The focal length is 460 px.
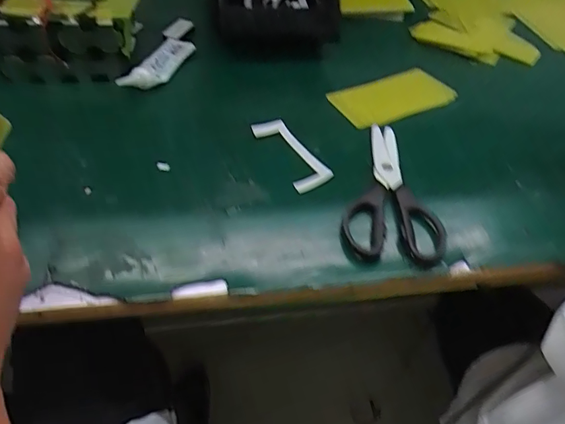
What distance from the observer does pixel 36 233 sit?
0.373m

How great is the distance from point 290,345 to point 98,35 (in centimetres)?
65.0

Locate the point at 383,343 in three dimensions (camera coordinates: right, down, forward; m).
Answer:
(0.193, 0.251, 0.886)

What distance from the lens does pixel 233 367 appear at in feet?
3.041

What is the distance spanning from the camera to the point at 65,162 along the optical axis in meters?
0.416

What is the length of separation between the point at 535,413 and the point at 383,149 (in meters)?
0.322

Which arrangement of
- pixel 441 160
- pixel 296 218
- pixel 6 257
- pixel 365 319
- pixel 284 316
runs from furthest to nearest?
1. pixel 365 319
2. pixel 441 160
3. pixel 296 218
4. pixel 284 316
5. pixel 6 257

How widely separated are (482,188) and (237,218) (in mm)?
259

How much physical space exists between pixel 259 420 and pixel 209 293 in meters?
0.693

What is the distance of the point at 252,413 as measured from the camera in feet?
3.093

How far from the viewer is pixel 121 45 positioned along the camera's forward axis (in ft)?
1.547

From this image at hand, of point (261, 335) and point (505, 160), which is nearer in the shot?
point (505, 160)

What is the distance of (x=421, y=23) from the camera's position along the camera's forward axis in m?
0.702

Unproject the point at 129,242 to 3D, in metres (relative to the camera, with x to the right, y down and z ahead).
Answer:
(-0.129, 0.026, 0.388)

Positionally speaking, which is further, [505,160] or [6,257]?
[505,160]

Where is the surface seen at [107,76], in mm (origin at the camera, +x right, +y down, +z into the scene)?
(-188, -145, 494)

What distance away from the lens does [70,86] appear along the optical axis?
0.504 metres

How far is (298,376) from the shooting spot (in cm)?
92.4

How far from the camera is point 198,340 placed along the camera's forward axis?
885mm

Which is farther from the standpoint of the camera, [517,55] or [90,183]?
[517,55]

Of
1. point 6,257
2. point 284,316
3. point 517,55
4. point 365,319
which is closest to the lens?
point 6,257

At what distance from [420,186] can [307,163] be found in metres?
0.112

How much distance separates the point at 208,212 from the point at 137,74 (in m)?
0.190
